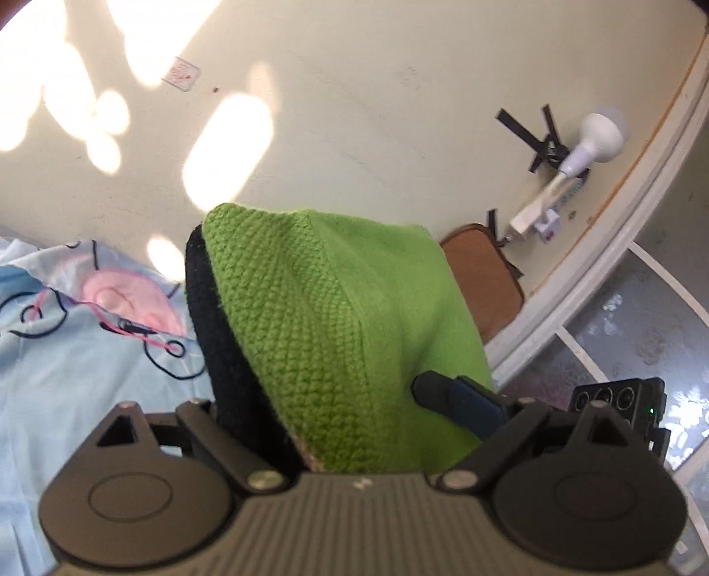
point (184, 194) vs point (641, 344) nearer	Point (184, 194)
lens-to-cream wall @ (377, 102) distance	29.4 cm
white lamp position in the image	(596, 138)
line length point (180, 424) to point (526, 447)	9.4 cm
